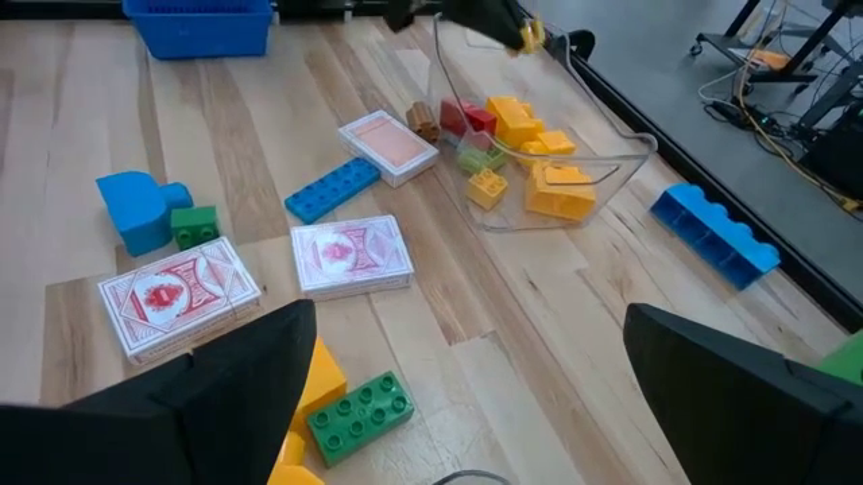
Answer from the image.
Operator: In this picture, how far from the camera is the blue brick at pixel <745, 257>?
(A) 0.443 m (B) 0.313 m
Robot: (A)
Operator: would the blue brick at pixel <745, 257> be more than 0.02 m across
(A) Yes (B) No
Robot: (A)
